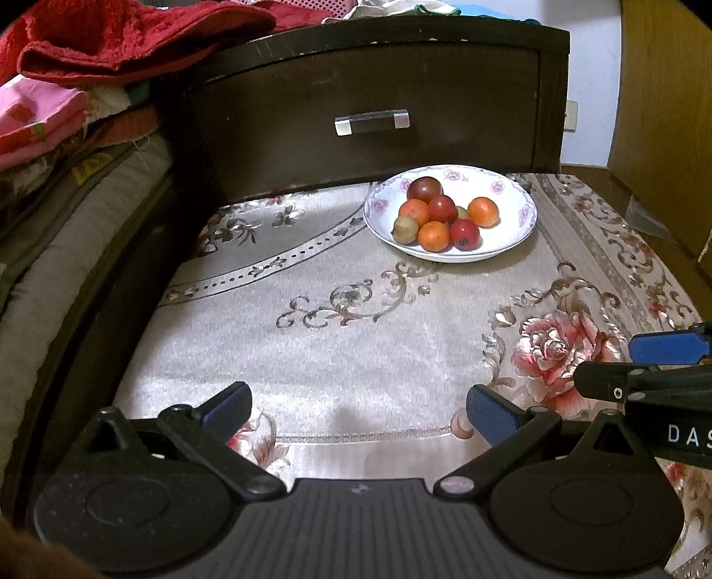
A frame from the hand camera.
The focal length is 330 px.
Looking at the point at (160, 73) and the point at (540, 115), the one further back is the point at (540, 115).
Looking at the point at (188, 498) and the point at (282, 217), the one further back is the point at (282, 217).
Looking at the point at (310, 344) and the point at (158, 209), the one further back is the point at (158, 209).
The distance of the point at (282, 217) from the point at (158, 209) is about 0.17 m.
